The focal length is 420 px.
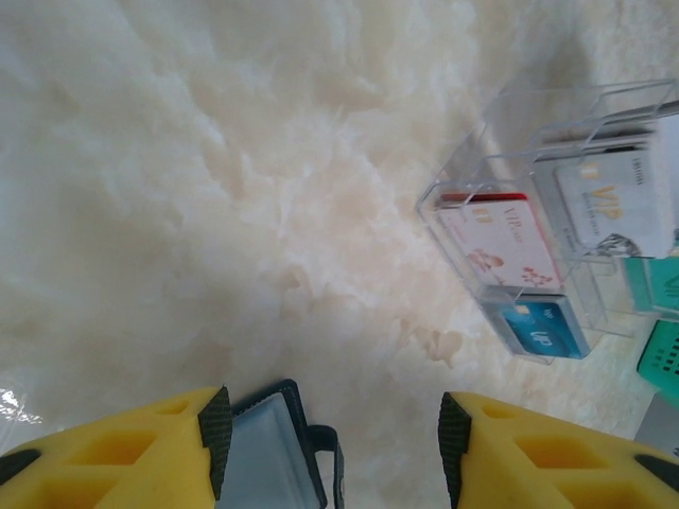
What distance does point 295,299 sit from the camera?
219 millimetres

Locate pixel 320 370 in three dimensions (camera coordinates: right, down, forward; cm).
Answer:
(-0.7, 6.5, 24.1)

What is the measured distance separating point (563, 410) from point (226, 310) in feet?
1.44

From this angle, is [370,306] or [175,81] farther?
[370,306]

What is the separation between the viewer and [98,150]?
0.500 feet

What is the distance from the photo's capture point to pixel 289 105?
0.631 ft

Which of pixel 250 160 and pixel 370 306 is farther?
pixel 370 306

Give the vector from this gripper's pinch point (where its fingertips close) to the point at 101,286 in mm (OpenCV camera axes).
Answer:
(-92, -23, 70)

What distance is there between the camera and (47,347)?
158 millimetres

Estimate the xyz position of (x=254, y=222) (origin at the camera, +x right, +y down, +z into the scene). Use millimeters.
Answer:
(-37, -17, 196)

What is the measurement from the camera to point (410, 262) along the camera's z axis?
0.863ft

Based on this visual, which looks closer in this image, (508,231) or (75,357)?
(75,357)

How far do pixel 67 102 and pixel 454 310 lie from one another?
257 mm

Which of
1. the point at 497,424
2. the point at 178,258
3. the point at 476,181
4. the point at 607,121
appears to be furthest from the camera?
the point at 476,181

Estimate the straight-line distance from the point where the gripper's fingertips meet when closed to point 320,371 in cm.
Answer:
15.1

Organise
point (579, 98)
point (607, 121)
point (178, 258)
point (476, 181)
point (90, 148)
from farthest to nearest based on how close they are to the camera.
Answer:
1. point (579, 98)
2. point (476, 181)
3. point (607, 121)
4. point (178, 258)
5. point (90, 148)

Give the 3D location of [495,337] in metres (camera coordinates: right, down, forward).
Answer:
(0.136, 0.066, 0.345)

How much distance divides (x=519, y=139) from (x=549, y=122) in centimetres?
4.0

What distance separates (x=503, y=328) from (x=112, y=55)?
312mm

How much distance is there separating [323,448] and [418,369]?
87 mm

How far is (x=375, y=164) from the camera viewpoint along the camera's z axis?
0.752ft

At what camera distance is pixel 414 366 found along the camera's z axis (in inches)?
11.43

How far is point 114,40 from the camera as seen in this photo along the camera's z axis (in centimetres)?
14.8

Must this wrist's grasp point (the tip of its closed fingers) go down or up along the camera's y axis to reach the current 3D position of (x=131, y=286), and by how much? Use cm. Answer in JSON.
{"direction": "up", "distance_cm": 2.2}

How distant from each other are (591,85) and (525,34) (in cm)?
10.5

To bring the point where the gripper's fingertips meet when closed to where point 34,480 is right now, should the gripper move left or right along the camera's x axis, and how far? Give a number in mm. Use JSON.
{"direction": "left", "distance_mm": 42}

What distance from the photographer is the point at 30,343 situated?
6.06 inches
